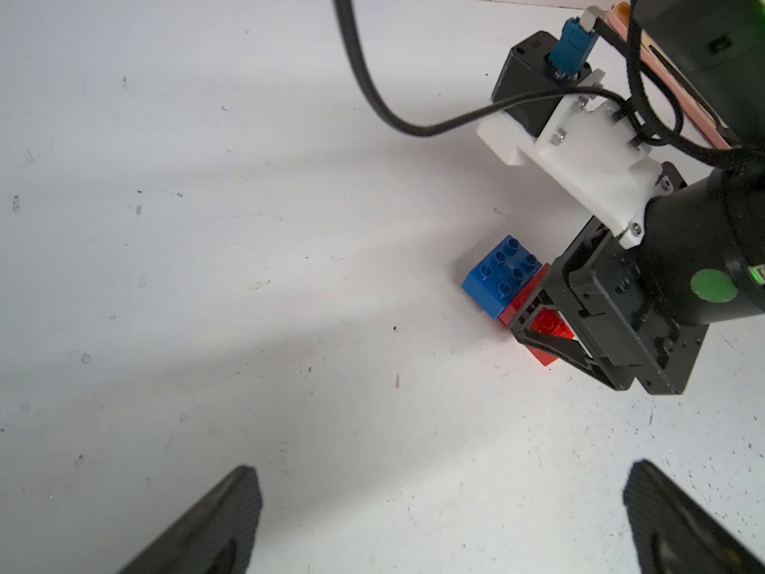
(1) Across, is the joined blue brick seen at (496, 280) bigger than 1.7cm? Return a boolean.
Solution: true
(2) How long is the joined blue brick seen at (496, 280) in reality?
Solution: 5.2cm
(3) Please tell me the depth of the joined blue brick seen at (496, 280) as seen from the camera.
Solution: 26.9cm
